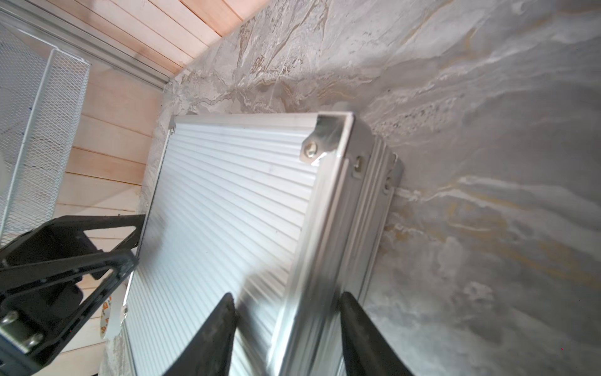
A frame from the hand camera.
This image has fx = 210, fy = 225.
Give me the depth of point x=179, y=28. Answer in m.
0.378 m
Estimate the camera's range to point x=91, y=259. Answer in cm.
16.9 cm
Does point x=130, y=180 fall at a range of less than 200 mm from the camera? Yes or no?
no
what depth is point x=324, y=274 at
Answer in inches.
2.9 in
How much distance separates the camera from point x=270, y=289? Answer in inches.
3.2 in
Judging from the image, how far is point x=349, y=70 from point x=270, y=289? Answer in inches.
5.8 in
